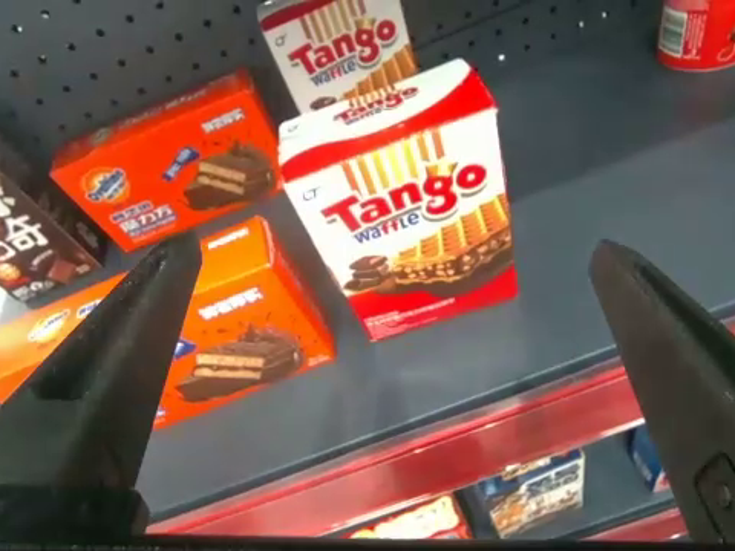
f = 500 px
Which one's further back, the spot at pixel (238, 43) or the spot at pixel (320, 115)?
spot at pixel (238, 43)
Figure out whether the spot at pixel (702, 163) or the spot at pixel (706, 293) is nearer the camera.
spot at pixel (706, 293)
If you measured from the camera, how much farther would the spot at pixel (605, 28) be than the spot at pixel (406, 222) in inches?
8.2
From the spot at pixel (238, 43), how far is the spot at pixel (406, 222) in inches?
9.4
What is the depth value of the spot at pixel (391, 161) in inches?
8.9
